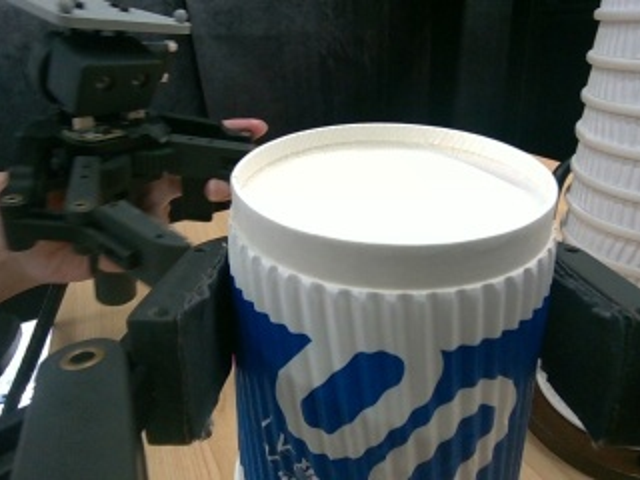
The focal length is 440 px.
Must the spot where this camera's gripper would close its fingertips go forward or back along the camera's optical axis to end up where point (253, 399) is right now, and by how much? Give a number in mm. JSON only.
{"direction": "back", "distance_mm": 31}

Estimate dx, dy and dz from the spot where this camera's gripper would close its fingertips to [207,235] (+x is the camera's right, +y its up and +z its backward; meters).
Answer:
(-0.134, 0.014, -0.357)

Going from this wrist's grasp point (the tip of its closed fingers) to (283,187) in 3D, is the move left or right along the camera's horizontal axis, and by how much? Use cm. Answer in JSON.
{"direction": "left", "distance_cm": 2.1}

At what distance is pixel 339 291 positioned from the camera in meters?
0.062

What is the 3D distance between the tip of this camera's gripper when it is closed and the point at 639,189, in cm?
10.8

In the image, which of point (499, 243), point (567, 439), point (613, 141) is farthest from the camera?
point (567, 439)

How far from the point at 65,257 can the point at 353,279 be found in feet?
0.821

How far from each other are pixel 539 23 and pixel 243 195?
1.543m

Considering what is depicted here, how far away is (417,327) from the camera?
0.062 m

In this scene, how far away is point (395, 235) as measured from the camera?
0.061m

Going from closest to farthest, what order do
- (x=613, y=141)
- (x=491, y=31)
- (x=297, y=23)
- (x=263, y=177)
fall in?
(x=263, y=177) < (x=613, y=141) < (x=297, y=23) < (x=491, y=31)

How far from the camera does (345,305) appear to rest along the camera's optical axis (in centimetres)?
6.3

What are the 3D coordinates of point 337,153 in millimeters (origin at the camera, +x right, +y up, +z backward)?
(4, 19, -97)

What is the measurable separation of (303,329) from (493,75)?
1.599 meters

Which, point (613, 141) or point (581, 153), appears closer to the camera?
point (613, 141)

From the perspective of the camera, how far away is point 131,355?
6.9 centimetres

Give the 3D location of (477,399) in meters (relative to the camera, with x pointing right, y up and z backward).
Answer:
(0.025, -0.026, -0.069)

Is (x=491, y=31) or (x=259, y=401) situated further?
(x=491, y=31)

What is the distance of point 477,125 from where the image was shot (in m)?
1.483

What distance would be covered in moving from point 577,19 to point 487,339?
1.489 metres

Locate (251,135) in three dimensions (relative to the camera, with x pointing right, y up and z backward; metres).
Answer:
(-0.041, 0.063, -0.261)

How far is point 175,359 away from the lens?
0.225 ft

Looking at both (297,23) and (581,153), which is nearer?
(581,153)

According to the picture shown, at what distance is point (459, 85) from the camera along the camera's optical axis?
141.0 cm

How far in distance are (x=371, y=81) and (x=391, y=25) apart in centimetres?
16.5

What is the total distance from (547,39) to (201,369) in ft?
5.056

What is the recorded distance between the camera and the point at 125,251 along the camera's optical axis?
155mm
